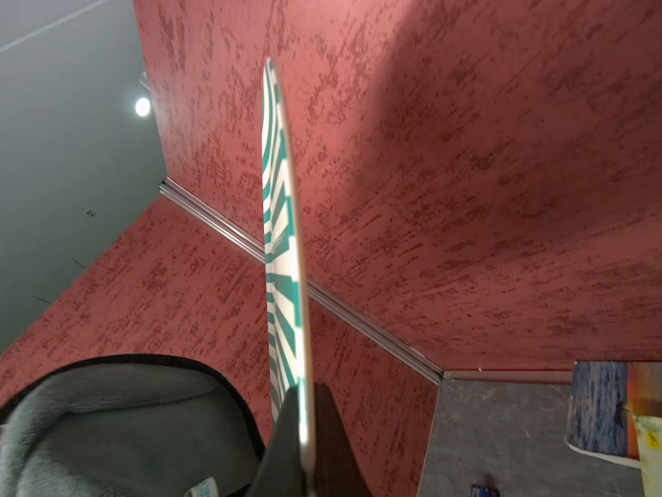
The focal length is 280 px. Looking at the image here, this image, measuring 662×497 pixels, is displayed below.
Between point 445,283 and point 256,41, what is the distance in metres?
0.487

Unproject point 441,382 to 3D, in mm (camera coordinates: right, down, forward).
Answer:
(306, 352, 826)

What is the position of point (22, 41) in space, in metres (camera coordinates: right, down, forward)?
(-1.421, -0.887, 1.130)

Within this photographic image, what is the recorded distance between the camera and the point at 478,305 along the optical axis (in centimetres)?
56.5

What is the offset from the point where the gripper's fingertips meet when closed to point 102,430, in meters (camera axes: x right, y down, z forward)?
(-0.145, 0.065, 0.079)

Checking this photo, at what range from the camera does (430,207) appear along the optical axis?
42.9cm

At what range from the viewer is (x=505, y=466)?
1.896ft

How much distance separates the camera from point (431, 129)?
338 mm

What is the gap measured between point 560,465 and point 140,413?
2.127 ft

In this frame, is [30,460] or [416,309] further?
[416,309]

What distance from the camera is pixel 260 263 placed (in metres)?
0.791

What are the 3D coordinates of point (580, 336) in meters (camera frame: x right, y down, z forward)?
(0.415, 0.137, 0.514)

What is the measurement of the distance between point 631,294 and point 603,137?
242 millimetres

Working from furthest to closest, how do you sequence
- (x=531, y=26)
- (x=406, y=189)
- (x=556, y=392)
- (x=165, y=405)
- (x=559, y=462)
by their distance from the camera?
(x=556, y=392) → (x=559, y=462) → (x=406, y=189) → (x=531, y=26) → (x=165, y=405)

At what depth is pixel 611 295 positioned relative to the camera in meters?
0.422

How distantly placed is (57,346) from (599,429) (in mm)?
1002

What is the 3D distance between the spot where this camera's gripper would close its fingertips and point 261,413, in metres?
0.675

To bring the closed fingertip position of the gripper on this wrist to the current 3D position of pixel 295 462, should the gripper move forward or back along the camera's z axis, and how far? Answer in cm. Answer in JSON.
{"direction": "back", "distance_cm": 3.1}

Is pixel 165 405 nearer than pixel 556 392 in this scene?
Yes

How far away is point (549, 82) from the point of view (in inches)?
10.52

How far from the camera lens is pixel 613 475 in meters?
0.455

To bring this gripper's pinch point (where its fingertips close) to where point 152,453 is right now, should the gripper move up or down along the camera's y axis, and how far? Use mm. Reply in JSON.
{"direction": "down", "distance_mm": 90}

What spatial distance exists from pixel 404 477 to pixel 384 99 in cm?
84.3

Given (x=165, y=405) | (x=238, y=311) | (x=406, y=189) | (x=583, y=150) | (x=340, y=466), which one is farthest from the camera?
(x=238, y=311)

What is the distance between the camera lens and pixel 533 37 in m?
0.248

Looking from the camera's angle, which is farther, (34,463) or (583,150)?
(583,150)

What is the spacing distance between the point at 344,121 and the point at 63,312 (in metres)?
0.700
